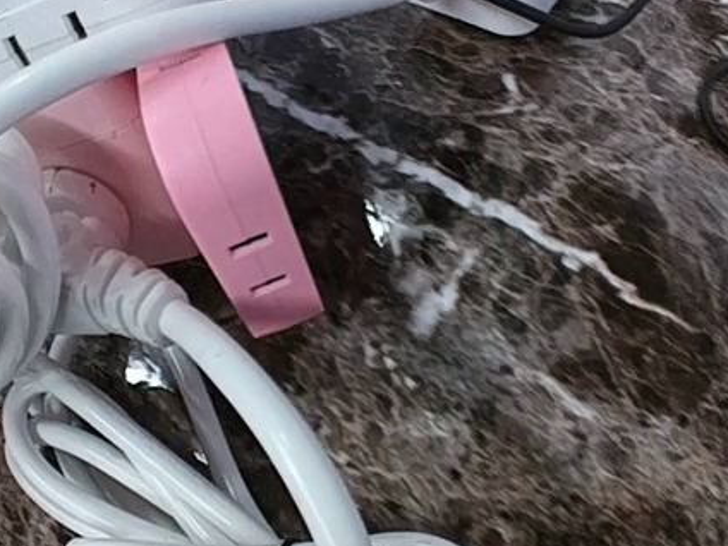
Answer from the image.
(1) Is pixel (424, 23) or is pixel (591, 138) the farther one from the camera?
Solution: pixel (424, 23)
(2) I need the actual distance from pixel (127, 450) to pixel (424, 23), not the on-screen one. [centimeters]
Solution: 15.5 cm
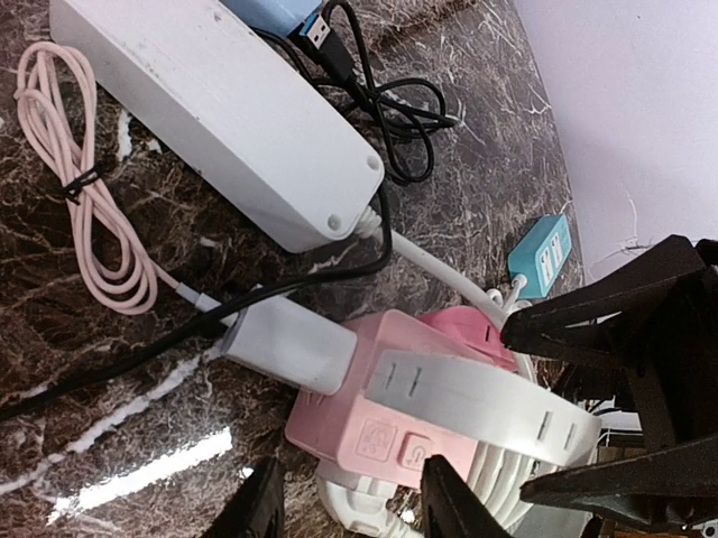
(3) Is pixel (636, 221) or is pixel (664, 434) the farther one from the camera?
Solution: pixel (636, 221)
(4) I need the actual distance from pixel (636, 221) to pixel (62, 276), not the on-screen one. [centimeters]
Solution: 79.7 cm
